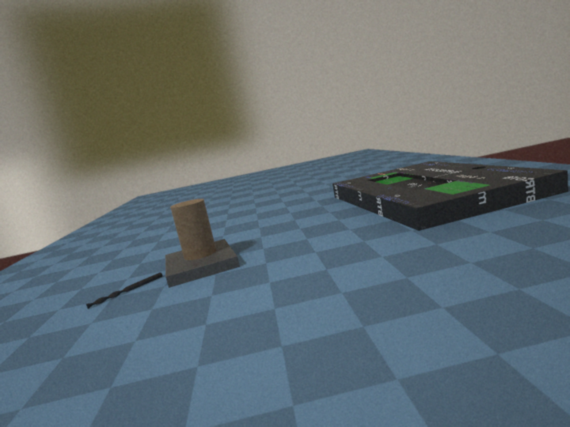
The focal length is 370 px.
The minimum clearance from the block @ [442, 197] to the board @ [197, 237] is 16 cm.
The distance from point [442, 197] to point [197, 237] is 22 cm.
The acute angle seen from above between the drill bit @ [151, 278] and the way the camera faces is 48°.
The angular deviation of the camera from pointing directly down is 78°.
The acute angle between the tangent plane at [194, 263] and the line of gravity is 88°.
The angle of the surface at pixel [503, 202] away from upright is 0°.
